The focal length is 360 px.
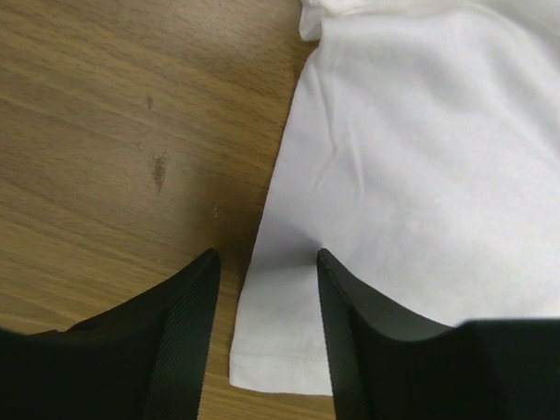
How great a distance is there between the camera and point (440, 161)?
0.142m

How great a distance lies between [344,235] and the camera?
15.2 centimetres

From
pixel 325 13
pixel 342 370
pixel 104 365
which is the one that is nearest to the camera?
pixel 104 365

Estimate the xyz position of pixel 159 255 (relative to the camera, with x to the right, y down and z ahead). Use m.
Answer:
(-0.050, 0.019, 0.152)

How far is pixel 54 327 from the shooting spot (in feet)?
0.534

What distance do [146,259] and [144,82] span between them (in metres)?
0.070

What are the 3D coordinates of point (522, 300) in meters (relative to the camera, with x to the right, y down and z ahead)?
(0.114, 0.043, 0.168)

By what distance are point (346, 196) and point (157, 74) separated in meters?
0.083

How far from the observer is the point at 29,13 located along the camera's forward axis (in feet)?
0.388

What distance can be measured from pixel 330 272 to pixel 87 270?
0.343 feet

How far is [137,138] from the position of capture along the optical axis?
5.29 inches

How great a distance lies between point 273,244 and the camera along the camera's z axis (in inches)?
5.99

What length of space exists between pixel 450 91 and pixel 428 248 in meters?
0.065

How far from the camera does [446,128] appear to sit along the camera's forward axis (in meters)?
0.138

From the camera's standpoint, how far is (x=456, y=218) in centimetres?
15.1

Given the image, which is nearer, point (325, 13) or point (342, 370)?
point (342, 370)

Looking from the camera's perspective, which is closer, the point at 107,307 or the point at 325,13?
the point at 325,13

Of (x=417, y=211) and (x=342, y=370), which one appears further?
(x=417, y=211)

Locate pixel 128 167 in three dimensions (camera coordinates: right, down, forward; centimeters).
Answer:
(-5.8, -1.6, 13.8)

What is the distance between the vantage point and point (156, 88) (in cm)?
12.8

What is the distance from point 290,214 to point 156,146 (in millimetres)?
58

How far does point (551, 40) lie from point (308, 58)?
3.43 inches

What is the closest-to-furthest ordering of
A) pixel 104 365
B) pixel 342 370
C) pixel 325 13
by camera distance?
1. pixel 104 365
2. pixel 342 370
3. pixel 325 13
